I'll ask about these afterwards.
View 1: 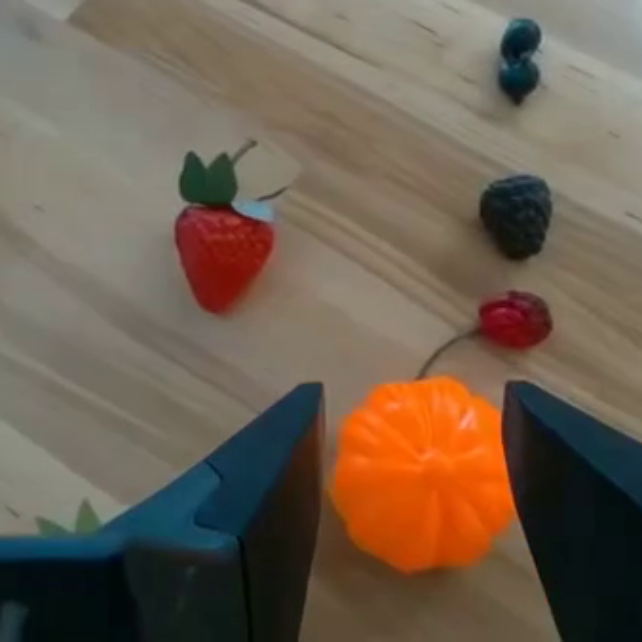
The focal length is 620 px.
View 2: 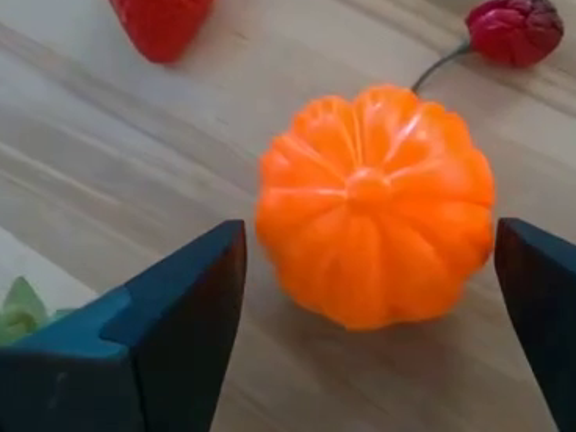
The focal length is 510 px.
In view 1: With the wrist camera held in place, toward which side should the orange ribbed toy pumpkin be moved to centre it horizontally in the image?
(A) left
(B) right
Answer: A
